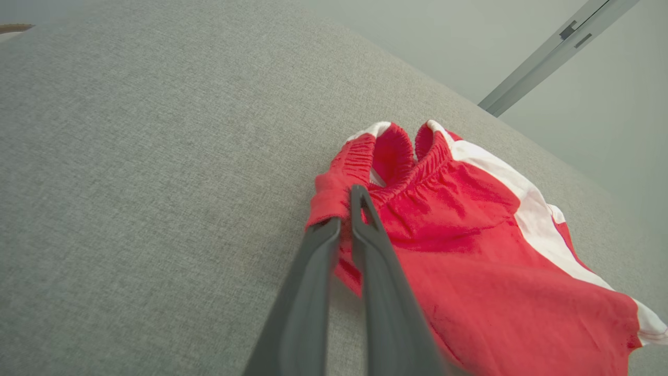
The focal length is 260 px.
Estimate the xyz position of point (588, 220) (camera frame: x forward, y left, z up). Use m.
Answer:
(0.320, -0.334, -0.053)

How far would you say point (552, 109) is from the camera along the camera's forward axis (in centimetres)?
64.0

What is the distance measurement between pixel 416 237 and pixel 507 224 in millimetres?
101

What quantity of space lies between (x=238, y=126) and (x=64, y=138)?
0.338 ft

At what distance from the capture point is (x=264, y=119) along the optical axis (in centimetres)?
20.3

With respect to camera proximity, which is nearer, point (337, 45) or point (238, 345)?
point (238, 345)

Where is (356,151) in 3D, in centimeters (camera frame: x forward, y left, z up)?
(14.5, -1.3, 1.6)

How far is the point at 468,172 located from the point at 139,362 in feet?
0.737

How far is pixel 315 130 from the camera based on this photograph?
0.709ft

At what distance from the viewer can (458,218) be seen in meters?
0.177

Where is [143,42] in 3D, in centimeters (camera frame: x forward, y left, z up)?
(20.4, 15.7, 11.4)

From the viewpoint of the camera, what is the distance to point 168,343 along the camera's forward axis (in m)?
0.121

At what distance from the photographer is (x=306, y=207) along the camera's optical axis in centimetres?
17.7

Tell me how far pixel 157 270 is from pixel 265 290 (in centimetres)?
5.8

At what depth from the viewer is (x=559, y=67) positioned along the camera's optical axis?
22.34 inches

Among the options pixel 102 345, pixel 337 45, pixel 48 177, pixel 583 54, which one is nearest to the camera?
pixel 102 345

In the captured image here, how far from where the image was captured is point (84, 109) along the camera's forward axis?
159 millimetres

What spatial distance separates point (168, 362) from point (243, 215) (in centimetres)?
8.1

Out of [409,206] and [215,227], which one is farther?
[409,206]

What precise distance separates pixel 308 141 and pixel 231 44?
0.127m

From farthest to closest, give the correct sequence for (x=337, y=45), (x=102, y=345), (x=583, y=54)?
1. (x=583, y=54)
2. (x=337, y=45)
3. (x=102, y=345)

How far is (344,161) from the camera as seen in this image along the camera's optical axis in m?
0.142

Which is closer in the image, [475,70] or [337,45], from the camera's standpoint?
[337,45]
